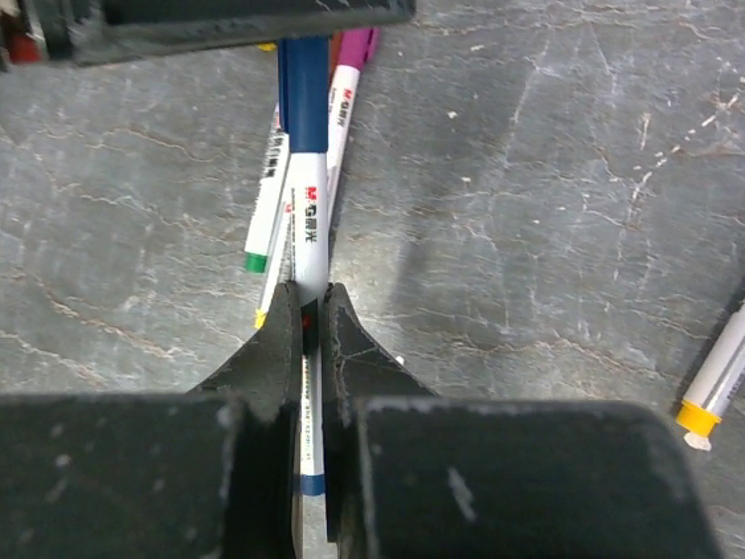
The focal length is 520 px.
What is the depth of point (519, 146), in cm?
18.9
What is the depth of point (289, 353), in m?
0.094
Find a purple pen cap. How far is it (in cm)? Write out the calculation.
Location: (357, 49)
Edges: (341, 43), (375, 50)
Span in the image = sqrt((375 - 341)^2 + (50 - 43)^2) = 35 px
Actual span ≈ 1.4 cm
Depth = focal length * actual span / span in the image = 520 * 1.4 / 35 = 20.8 cm
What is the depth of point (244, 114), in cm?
22.9
